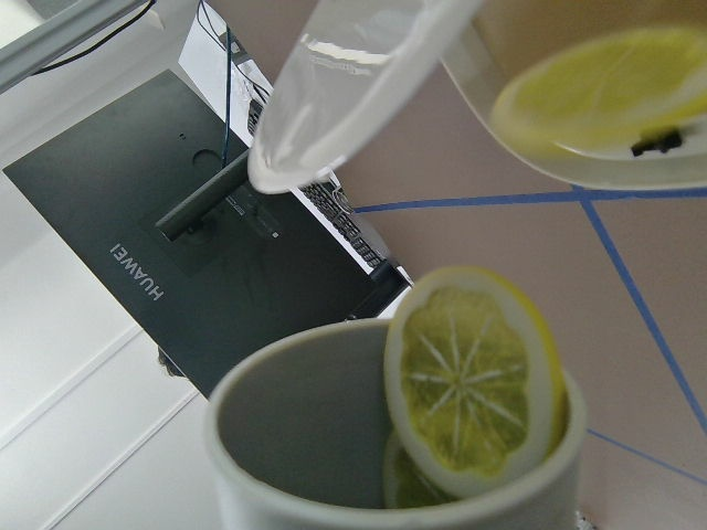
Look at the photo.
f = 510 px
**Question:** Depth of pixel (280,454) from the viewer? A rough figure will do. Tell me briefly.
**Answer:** The z-distance from the camera to pixel (280,454) is 0.14 m.

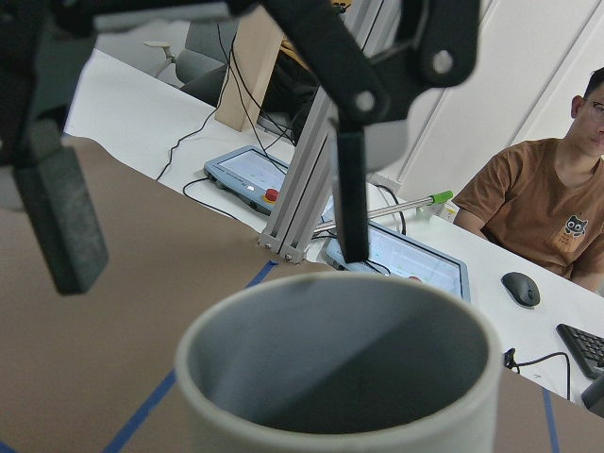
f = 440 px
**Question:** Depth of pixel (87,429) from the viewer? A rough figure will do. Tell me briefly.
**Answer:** The z-distance from the camera to pixel (87,429) is 0.34 m.

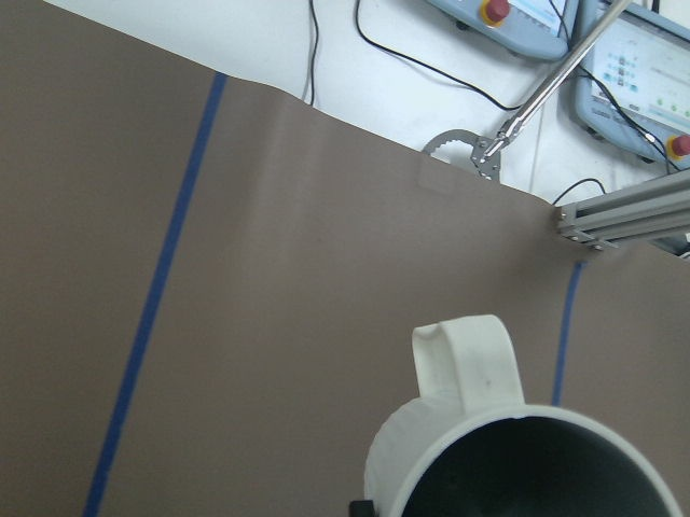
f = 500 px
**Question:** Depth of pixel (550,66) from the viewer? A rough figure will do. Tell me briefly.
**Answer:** The z-distance from the camera to pixel (550,66) is 0.68 m.

